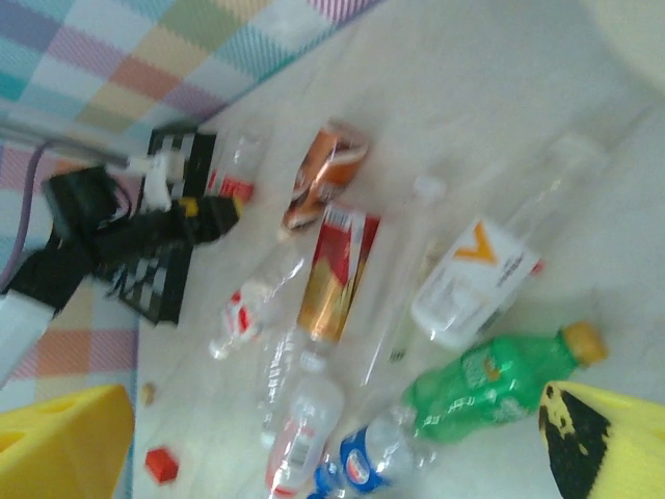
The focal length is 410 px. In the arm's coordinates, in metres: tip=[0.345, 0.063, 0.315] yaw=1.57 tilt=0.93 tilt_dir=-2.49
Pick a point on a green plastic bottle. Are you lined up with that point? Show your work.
Green plastic bottle: at (493, 385)
Spot straight below the gripper: (565, 361)
Gap right in the image ≈ -0.046 m
Gap up in the image ≈ -0.017 m
Image right, in the arm's axes = (cos(yaw), sin(yaw)) = (cos(1.57), sin(1.57)) = (0.001, 1.000)
Image up, in the arm's axes = (-sin(yaw), cos(yaw)) = (-1.000, 0.001)
Move = gap right * image right + gap up * image up = -0.046 * (0.001, 1.000) + (-0.017) * (-1.000, 0.001) = (0.017, -0.046) m
Target = tip + move = (0.345, 0.063) + (0.017, -0.046) = (0.362, 0.017) m
Distance to move = sqrt(0.017^2 + (-0.046)^2) = 0.049 m
Lined up (within 0.02 m)? 0.049 >= 0.02, so no
